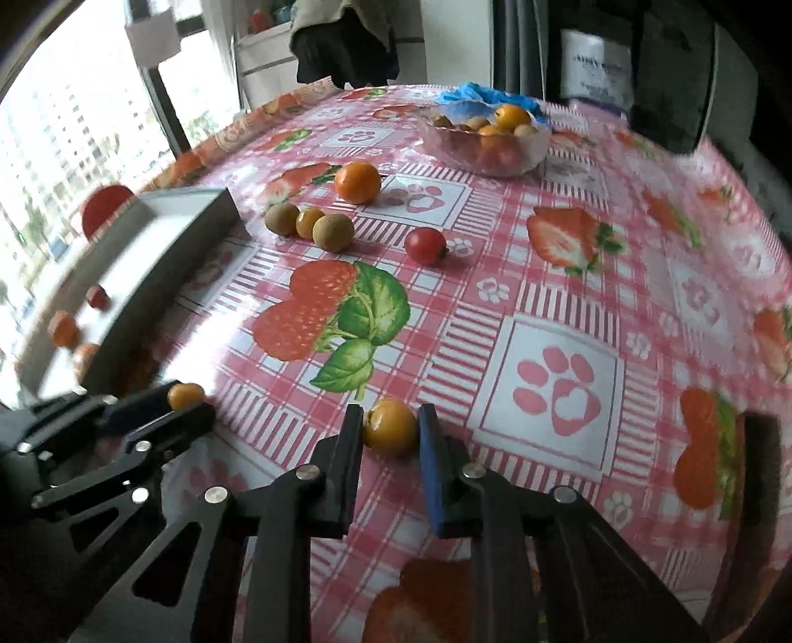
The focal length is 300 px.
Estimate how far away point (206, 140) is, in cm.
33.3
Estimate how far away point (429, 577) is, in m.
0.09
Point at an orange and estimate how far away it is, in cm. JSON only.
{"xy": [359, 184], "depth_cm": 20.2}
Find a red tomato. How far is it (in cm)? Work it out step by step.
Position in the image: (424, 244)
Opposite edges: (404, 246), (446, 246)
Span in the image = 446 - 404 = 42 px
Physical span ~ 2.4 cm
Distance = focal length * physical span / span in the image = 300 * 2.4 / 42 = 17.1 cm
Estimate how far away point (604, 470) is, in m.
0.10
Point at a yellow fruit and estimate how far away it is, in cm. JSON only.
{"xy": [391, 425], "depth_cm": 11.1}
